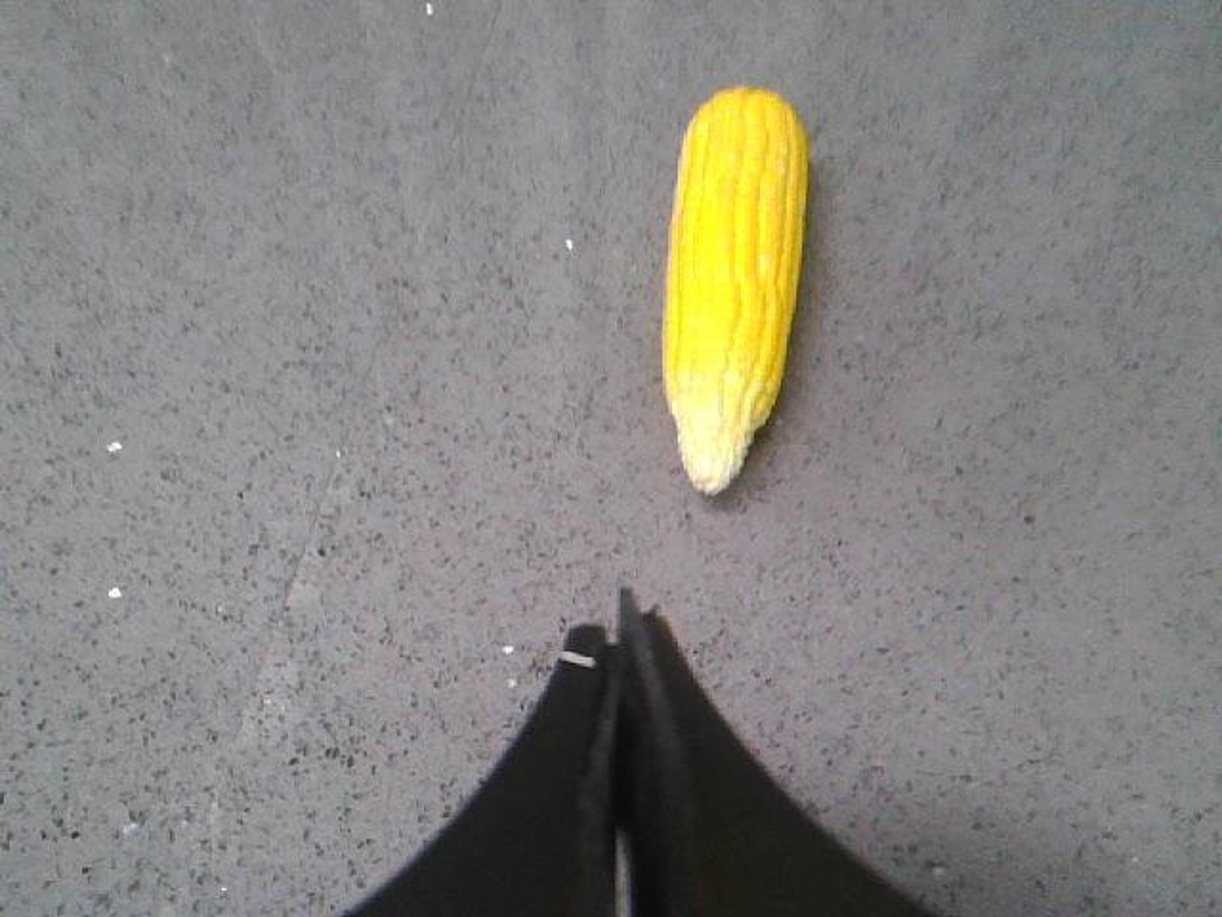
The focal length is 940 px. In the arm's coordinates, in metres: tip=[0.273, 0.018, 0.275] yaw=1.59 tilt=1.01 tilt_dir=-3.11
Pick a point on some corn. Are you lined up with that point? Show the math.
Corn: at (739, 191)
Spot straight below the gripper: below the picture
Error right in the picture ≈ 0.045 m
Error up in the picture ≈ 0.236 m
Picture right, in the arm's axes = (cos(yaw), sin(yaw)) = (cos(1.59), sin(1.59)) = (-0.019, 1.000)
Picture up, in the arm's axes = (-sin(yaw), cos(yaw)) = (-1.000, -0.019)
Move = error right × picture right + error up × picture up = 0.045 × (-0.019, 1.000) + 0.236 × (-1.000, -0.019) = (-0.237, 0.041) m
Goal = tip + move = (0.273, 0.018) + (-0.237, 0.041) = (0.036, 0.059) m
Length of the move = √((-0.237)² + 0.041²) = 0.241 m
Lined up (within 0.02 m)? 0.241 ≥ 0.02, so no
